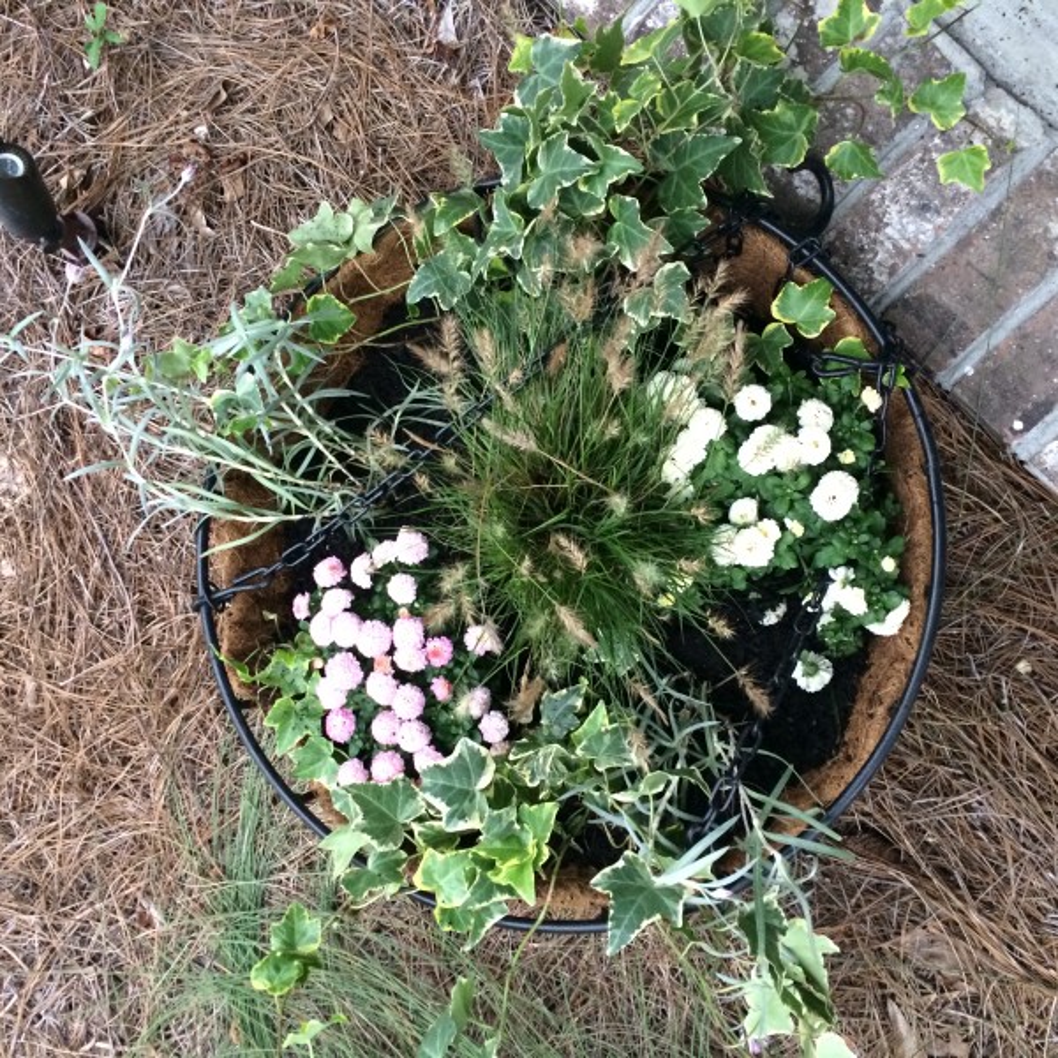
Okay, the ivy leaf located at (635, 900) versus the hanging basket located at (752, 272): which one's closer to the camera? the ivy leaf
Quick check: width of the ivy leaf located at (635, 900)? 4.1 centimetres
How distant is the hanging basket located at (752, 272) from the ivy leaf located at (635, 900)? 37.7 centimetres
